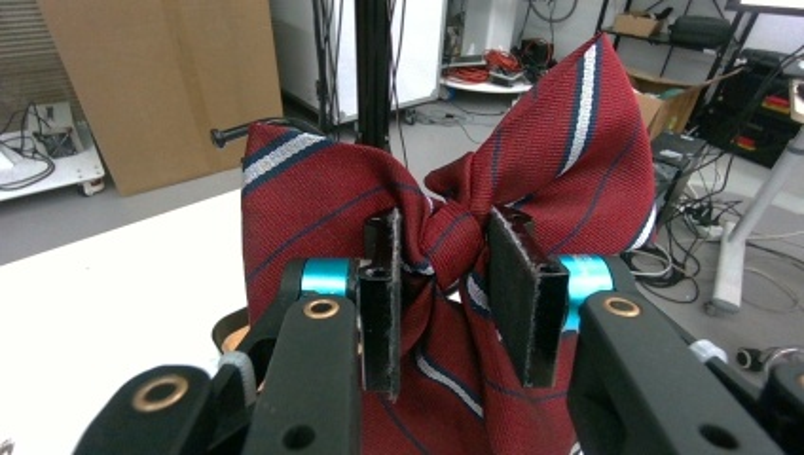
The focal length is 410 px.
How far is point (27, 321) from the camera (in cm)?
36.9
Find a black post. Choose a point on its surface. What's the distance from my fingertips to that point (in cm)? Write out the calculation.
Where the fingertips would meet: pixel (434, 250), depth ≈ 11.2 cm
Black post: pixel (372, 65), depth ≈ 118.4 cm
Forward = object depth − fingertip depth = 118.4 − 11.2 = 107.2 cm
Right of the fingertips ≈ -9.3 cm
Down from the fingertips ≈ -47.1 cm
Total distance = √(forward² + right² + down²) = √(107.2² + (-9.3)² + (-47.1)²) = 117.5 cm
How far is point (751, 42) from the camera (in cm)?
214.5
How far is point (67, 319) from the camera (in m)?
0.373
